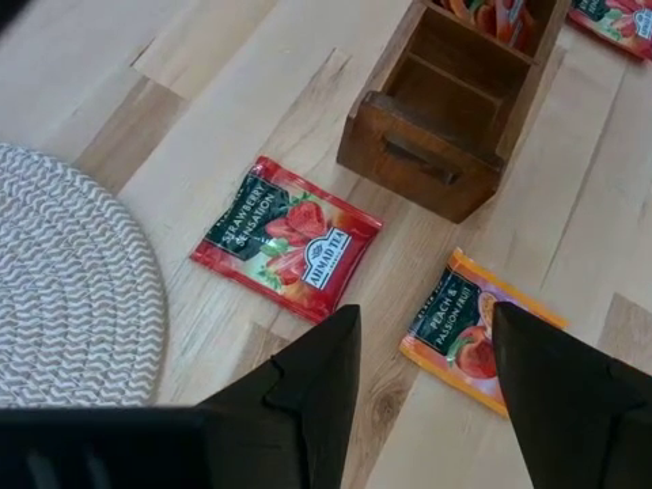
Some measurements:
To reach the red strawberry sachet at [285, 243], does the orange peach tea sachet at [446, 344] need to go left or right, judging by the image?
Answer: Left.
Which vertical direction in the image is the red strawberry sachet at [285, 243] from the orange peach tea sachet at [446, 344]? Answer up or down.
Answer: Up.
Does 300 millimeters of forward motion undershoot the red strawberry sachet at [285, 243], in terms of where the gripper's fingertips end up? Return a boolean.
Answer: False
